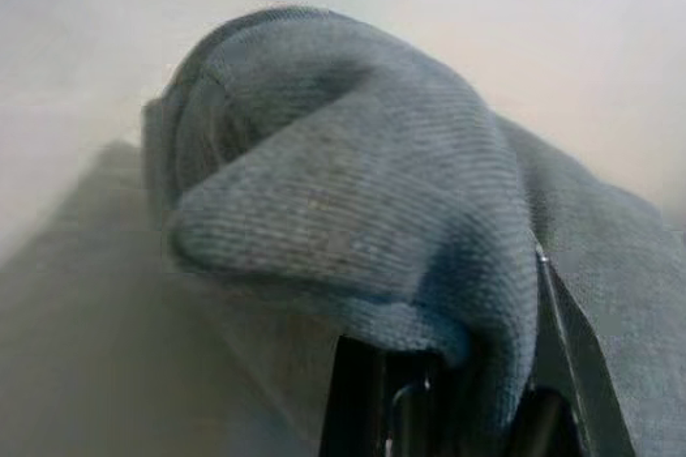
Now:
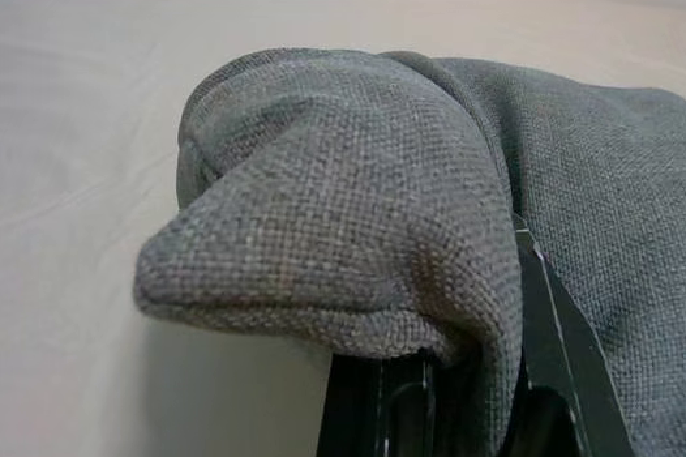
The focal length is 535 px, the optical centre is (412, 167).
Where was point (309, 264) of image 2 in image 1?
moved
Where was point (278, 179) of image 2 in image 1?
moved
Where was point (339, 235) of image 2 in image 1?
moved
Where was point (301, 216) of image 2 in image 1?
moved
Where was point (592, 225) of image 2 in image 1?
moved
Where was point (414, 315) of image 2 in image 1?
moved
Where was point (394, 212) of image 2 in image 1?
moved
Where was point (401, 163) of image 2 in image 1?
moved
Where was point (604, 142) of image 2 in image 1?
moved
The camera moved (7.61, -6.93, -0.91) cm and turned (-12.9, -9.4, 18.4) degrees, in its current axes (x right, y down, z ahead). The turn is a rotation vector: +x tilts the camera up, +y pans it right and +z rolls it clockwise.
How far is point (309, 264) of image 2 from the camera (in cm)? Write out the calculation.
Same point in image 1: it moved, so can't triangulate
Depth ≈ 5.7 cm
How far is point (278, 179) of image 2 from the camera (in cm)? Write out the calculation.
Same point in image 1: it moved, so can't triangulate
Depth ≈ 6.0 cm
